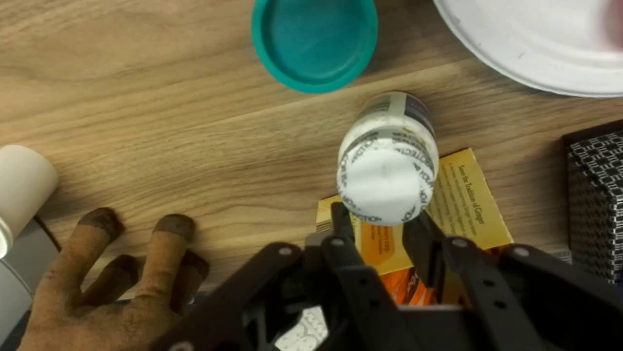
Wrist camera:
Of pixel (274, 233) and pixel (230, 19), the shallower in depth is pixel (230, 19).
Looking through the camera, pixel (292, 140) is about 23.9 cm away.
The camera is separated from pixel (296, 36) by 14.6 cm.
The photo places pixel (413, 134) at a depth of 14.7 cm.
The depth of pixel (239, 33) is 19.9 cm.
